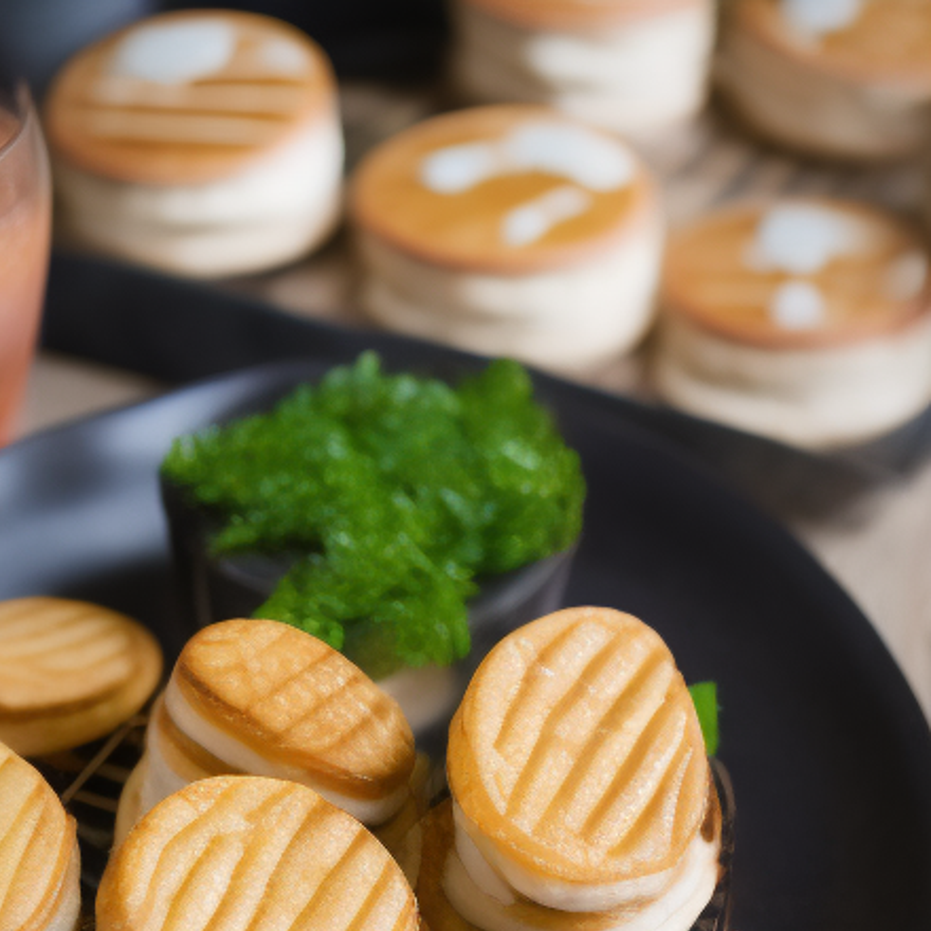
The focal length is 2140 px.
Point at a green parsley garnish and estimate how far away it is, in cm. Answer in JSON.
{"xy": [388, 502], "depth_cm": 38.1}
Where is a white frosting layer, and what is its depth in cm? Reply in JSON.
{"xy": [525, 303], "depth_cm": 51.1}
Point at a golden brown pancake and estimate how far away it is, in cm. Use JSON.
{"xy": [259, 913], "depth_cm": 30.9}
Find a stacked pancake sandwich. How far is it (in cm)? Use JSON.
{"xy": [572, 809], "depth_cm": 32.3}
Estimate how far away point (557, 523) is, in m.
0.387
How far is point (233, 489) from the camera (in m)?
0.389
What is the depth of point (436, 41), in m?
0.661
